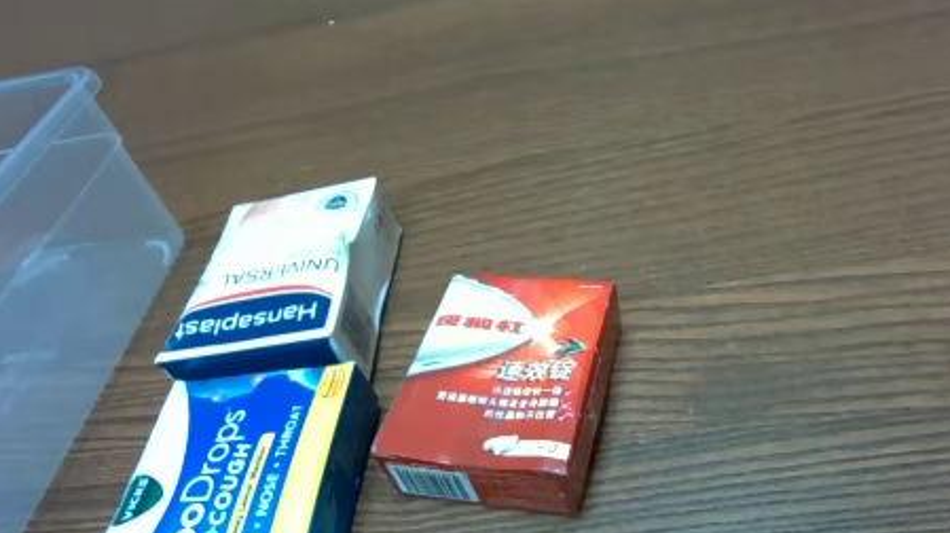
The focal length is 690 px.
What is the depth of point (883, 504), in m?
0.221
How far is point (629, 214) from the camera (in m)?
0.339
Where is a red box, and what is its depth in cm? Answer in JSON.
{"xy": [502, 390], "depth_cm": 24.4}
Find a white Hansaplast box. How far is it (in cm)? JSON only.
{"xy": [286, 276], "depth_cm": 29.2}
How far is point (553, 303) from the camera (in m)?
0.268
